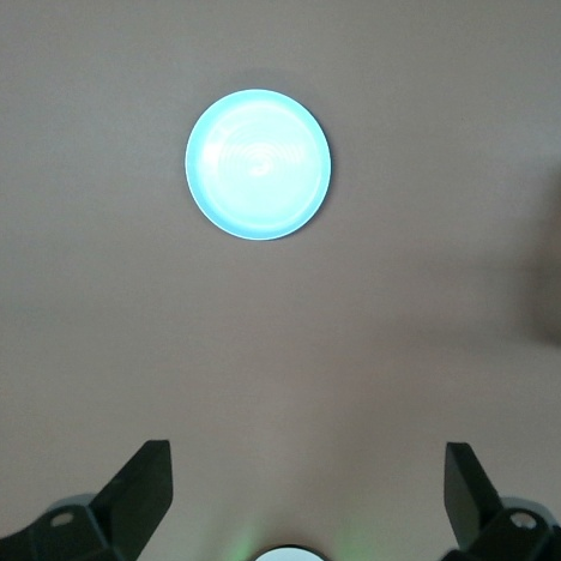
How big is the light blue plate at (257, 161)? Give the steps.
True size ≈ 18.3 cm
Opposite edges: (257, 90), (257, 239)
Size in the image = 239 - 90 = 149 px
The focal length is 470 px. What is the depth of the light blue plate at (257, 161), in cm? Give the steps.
Depth = focal length · true size / size in the image = 470 · 18.3 / 149 = 57.7 cm
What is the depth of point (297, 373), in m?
0.662
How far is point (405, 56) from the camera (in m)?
0.570
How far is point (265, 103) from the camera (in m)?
0.574
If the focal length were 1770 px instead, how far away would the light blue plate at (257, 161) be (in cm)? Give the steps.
Depth = focal length · true size / size in the image = 1770 · 18.3 / 149 = 217.4 cm
